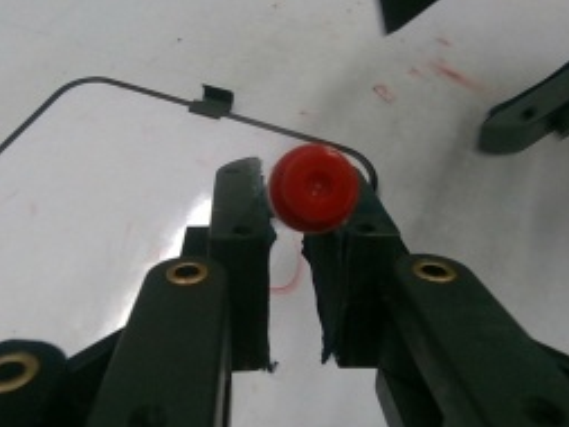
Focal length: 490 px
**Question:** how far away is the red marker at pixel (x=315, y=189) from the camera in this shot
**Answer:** 8.7 centimetres, roughly.

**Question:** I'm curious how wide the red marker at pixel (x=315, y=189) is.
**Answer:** Somewhere near 1.5 centimetres.

